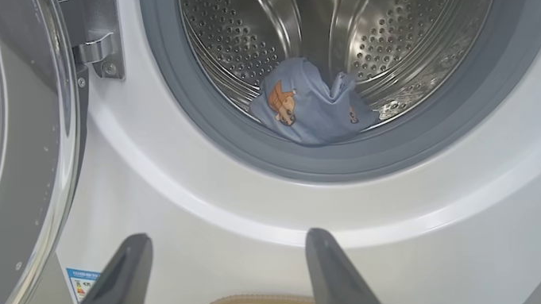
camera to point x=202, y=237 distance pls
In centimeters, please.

Relative to the camera, point x=202, y=237 sits at a depth of 42.1 cm.

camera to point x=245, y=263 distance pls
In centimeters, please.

Relative to the camera, point x=245, y=263 sits at a depth of 44.2 cm.

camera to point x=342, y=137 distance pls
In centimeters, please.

Relative to the camera, point x=342, y=137 sits at a depth of 41.5 cm.

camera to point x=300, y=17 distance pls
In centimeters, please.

Relative to the camera, point x=300, y=17 sits at a depth of 62.2 cm.

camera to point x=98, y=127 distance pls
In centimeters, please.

Relative to the camera, point x=98, y=127 sits at a depth of 34.6 cm.

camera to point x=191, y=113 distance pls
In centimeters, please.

Relative to the camera, point x=191, y=113 sits at a depth of 35.4 cm.

